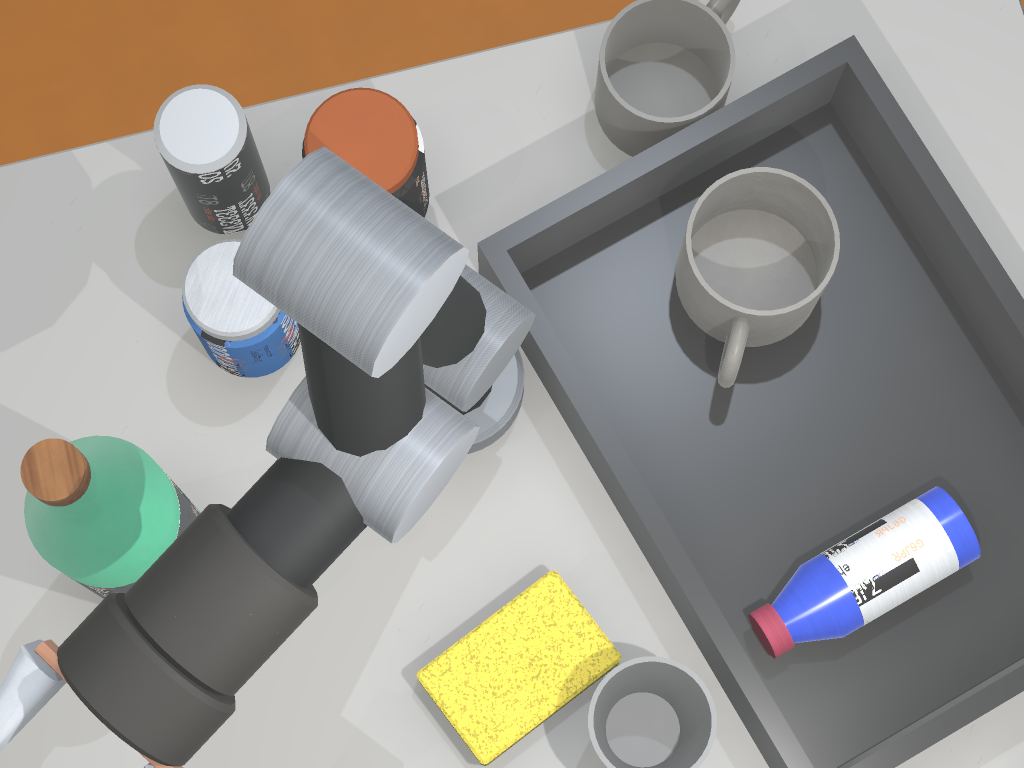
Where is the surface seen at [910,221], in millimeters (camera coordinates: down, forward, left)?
(-101, 1358, -247)

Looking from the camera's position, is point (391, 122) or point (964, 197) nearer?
point (391, 122)

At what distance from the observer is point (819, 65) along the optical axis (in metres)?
1.312

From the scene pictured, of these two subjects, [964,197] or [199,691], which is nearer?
[199,691]

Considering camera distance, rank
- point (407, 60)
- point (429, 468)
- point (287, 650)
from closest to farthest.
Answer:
1. point (429, 468)
2. point (287, 650)
3. point (407, 60)

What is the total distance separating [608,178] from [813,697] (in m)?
0.331

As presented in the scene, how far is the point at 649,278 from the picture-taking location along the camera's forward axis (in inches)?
53.48

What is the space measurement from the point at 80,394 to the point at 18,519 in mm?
85

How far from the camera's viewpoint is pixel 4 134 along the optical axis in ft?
7.081

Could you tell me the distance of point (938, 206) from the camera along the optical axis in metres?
1.296

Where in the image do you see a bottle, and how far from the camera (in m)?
[101, 510], 1.089 m

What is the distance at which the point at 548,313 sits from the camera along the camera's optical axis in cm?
135.4

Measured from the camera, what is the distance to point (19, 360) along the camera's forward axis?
1350 millimetres

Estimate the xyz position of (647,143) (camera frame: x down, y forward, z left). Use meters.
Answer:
(-0.147, 1.344, -0.083)

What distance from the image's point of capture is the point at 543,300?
4.447 feet

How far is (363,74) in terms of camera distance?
2172mm

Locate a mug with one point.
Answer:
[755, 260]

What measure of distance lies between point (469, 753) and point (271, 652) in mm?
335

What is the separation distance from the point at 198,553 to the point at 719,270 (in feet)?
1.604
